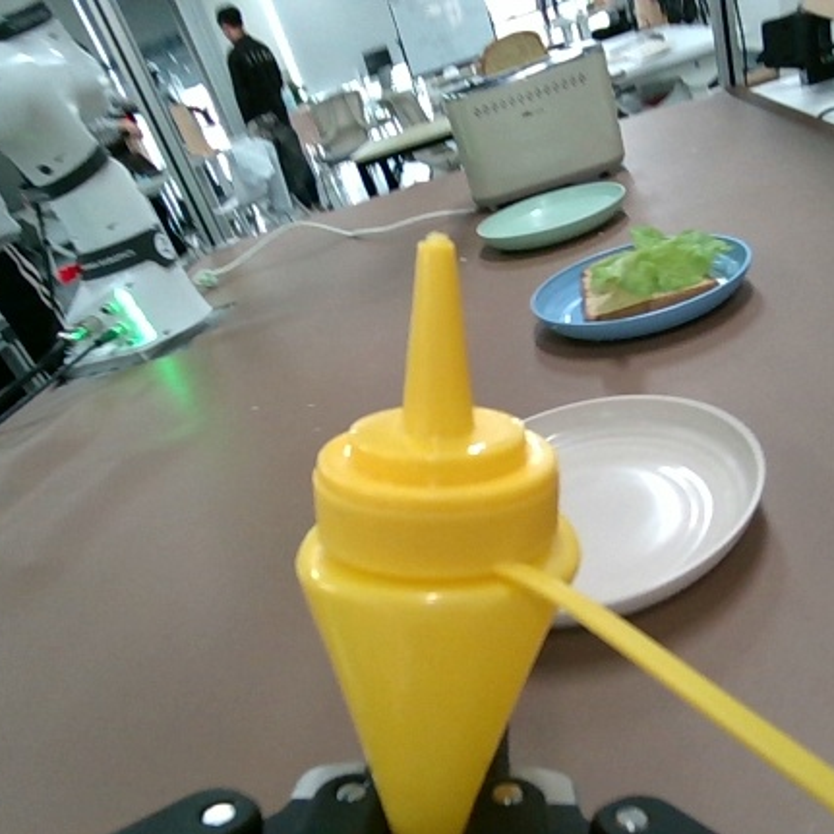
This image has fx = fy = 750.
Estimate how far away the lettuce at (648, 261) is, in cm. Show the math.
Physical size ≈ 9.4 cm
Endpoints: (602, 261), (713, 261)
Size in pixels = 713 - 602 = 111 px
Distance = focal length · physical size / size in pixels = 750 · 9.4 / 111 = 63.5 cm
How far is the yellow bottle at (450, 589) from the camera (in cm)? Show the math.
Physical size ≈ 4.0 cm
Endpoints: (305, 541), (551, 623)
Size in pixels = √((551 - 305)² + (623 - 541)²) = 259 px
Distance = focal length · physical size / size in pixels = 750 · 4.0 / 259 = 11.6 cm
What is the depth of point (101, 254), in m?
1.020
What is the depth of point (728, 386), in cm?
51.7
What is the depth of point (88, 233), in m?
1.005
